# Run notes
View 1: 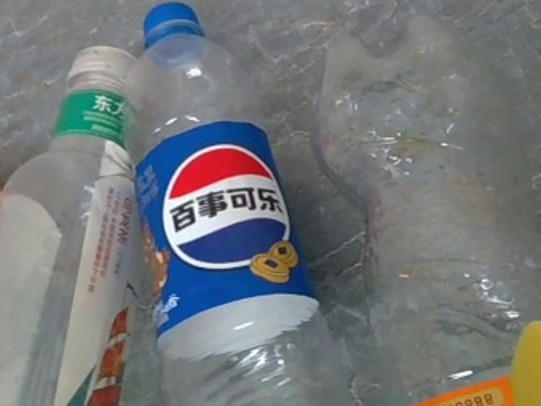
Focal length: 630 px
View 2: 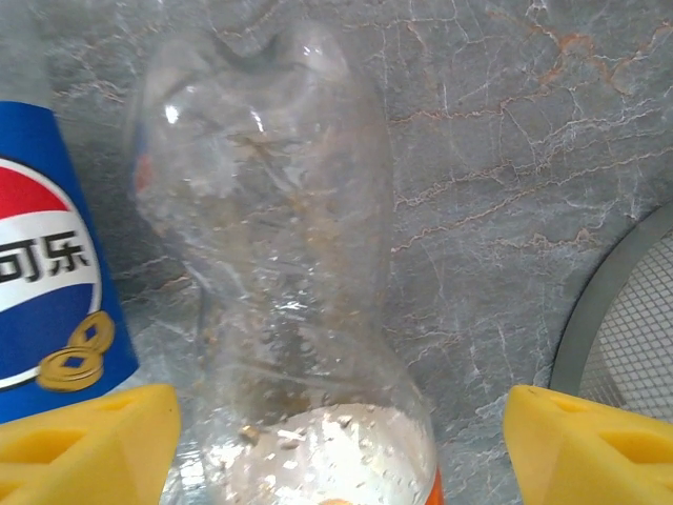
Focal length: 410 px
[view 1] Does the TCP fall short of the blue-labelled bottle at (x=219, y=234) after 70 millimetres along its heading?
Yes
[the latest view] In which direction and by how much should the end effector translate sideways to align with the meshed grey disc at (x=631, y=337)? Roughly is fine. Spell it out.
Right by one hundred six millimetres
